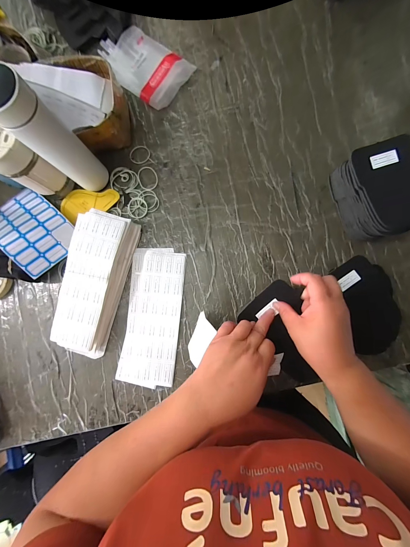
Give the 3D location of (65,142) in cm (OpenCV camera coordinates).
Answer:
(-22.5, -21.2, 37.1)

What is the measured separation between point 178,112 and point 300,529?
24.88 inches

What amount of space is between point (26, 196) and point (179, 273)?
36.1 cm

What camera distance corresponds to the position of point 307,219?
0.458m

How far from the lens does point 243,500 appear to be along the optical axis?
0.194 metres

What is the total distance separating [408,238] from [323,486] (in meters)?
0.452

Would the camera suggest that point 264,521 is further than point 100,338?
No

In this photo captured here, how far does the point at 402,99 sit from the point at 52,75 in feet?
2.163

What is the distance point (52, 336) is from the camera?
44.3 centimetres

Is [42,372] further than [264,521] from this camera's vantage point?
Yes

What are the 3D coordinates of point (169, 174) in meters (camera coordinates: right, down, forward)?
(-0.076, -0.210, 0.485)

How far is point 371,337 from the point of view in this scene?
16.53 inches

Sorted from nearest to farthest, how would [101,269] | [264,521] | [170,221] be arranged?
[264,521] → [101,269] → [170,221]

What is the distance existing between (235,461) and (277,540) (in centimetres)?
6.2

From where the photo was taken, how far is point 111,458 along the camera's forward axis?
0.258 meters

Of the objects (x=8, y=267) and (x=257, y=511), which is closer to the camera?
(x=257, y=511)

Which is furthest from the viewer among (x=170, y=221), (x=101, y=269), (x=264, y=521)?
(x=170, y=221)

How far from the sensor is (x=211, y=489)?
19.7 cm

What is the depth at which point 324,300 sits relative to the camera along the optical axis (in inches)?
11.04

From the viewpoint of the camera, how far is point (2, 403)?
0.472 meters

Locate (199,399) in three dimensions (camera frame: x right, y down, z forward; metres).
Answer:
(-0.007, 0.145, 0.263)

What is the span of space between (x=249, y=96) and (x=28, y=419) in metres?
0.799

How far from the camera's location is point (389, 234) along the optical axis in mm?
394
